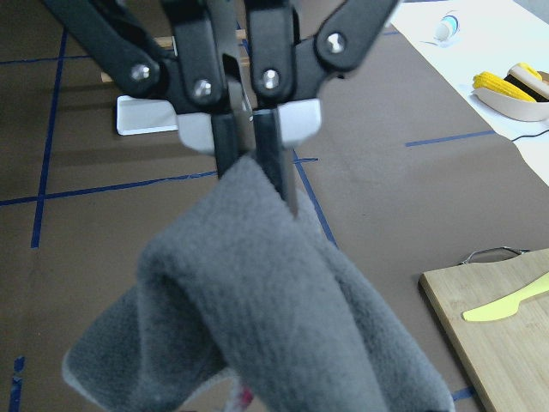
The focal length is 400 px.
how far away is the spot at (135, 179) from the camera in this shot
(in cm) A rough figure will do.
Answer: 62 cm
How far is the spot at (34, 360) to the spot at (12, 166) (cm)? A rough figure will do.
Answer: 34 cm
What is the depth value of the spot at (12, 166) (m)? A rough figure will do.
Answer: 0.63 m
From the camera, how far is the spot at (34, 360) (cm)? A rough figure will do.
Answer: 43 cm
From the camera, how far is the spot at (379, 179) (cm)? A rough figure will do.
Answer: 65 cm
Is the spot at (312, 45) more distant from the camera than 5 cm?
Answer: Yes
